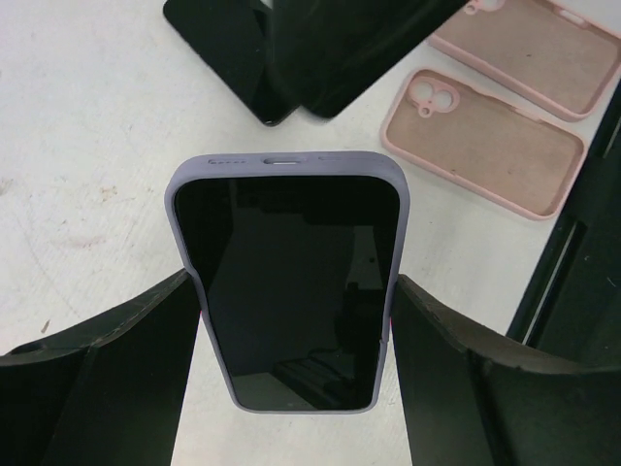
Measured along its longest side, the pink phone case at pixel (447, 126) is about 6 in.
